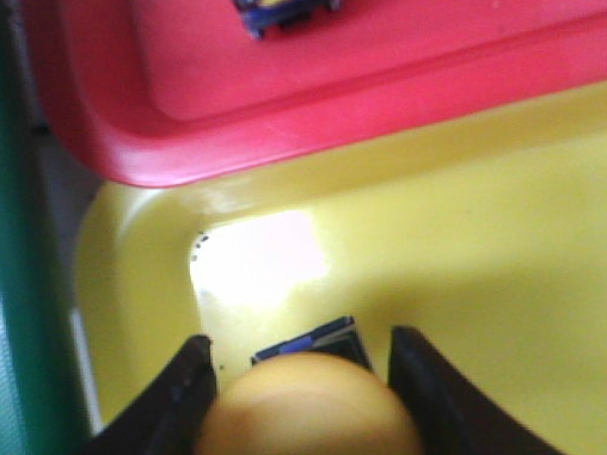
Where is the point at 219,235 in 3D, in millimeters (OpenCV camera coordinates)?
(-27, 3, 191)

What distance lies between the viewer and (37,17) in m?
0.156

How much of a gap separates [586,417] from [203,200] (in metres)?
0.132

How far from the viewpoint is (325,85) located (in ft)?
0.613

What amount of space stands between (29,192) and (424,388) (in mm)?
97

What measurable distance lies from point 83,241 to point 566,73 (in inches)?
5.32

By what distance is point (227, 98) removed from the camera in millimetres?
190

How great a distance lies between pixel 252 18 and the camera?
16.7 cm

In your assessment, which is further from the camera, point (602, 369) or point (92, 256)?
point (602, 369)

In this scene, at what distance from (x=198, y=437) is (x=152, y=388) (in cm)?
1.1

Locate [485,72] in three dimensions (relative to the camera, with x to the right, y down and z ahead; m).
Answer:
(0.048, -0.041, 0.155)

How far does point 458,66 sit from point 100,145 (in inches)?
3.91

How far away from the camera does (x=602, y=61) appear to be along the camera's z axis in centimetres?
15.1

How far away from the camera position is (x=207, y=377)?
0.099 metres

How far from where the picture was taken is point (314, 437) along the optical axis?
9.6cm

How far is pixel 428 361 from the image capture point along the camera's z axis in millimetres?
98

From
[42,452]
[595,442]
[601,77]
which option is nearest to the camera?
[42,452]

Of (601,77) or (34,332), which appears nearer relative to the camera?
(34,332)

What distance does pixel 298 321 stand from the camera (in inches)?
7.43

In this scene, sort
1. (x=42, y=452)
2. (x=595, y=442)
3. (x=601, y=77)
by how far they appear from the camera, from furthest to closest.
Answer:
(x=595, y=442) > (x=601, y=77) > (x=42, y=452)

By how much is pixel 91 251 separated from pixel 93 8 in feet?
0.246

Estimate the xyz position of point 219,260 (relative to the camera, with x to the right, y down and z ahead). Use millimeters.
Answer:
(-27, 11, 191)
